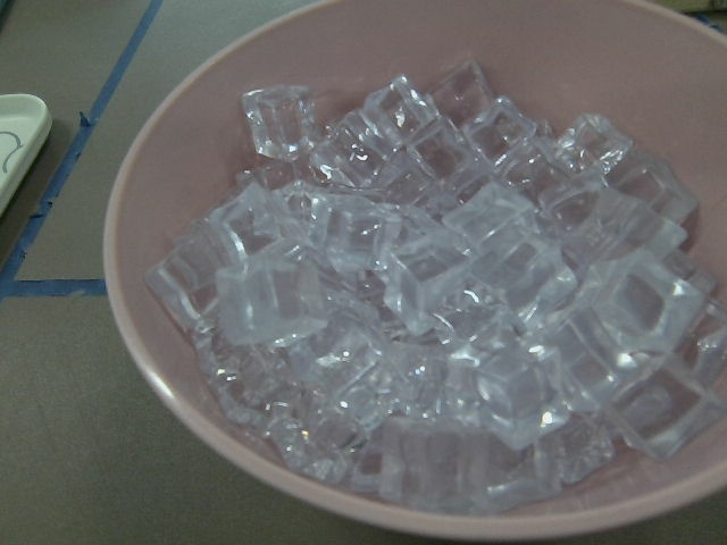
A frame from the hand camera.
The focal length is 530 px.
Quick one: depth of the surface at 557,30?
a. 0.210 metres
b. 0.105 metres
a. 0.210 metres
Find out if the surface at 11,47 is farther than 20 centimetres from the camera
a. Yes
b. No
a. Yes
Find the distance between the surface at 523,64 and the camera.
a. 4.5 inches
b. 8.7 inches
b. 8.7 inches
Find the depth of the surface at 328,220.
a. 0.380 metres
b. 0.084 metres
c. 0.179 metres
c. 0.179 metres
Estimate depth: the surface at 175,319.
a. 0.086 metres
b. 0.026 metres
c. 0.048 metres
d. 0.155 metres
d. 0.155 metres
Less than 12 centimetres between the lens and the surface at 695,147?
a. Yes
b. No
b. No
